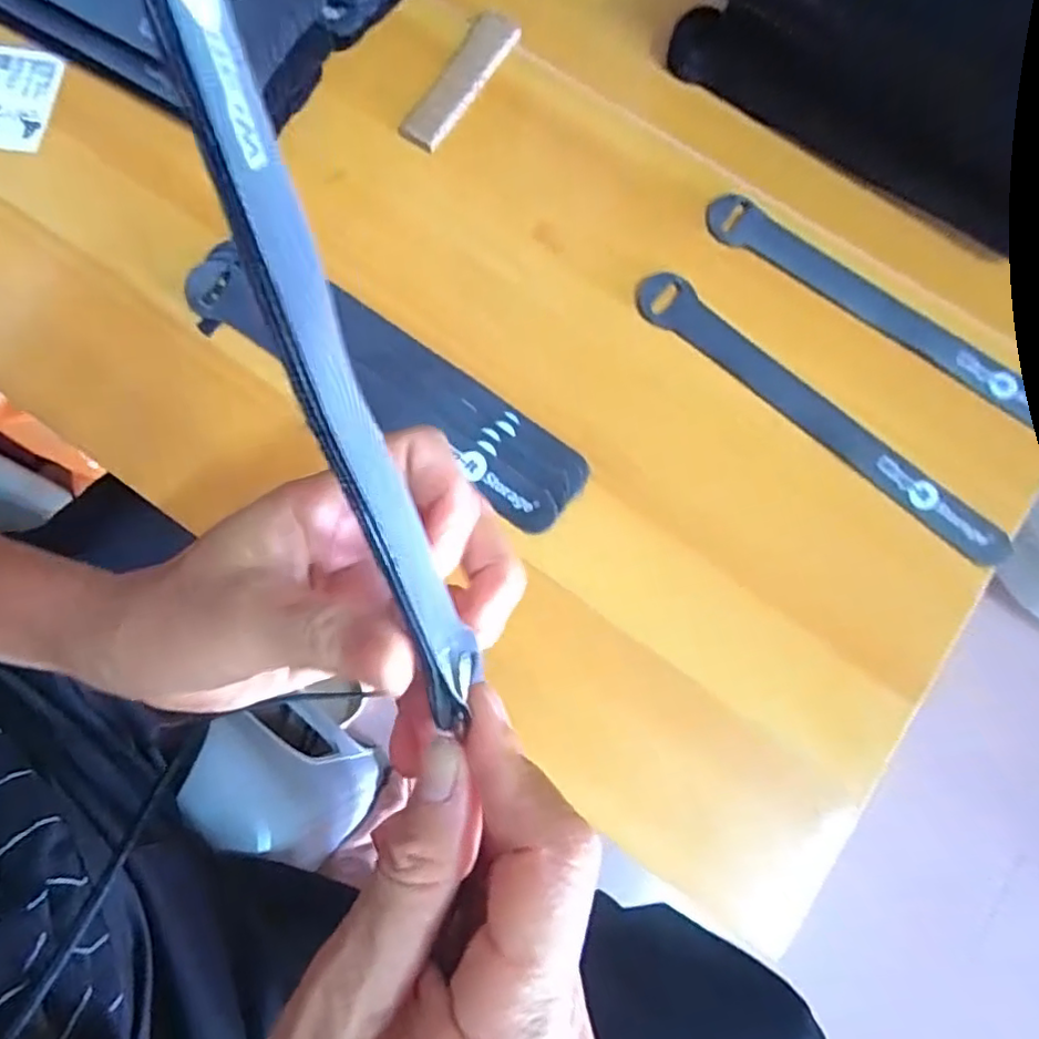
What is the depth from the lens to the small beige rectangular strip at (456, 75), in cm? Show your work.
Opposite edges: (507, 17), (412, 143)
Actual size across the line of sight ≈ 8.0 cm
Size in pixels = √((507 - 412)² + (143 - 17)²) = 158 px
Focal length ≈ 660 px
Distance = focal length × actual size / size in pixels = 660 × 8.0 / 158 = 33.4 cm
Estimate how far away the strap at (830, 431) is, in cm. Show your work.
Opposite edges: (639, 280), (1007, 554)
Actual size across the line of sight ≈ 21.3 cm
Size in pixels = √((1007 - 639)² + (554 - 280)²) = 459 px
Distance = focal length × actual size / size in pixels = 660 × 21.3 / 459 = 30.6 cm
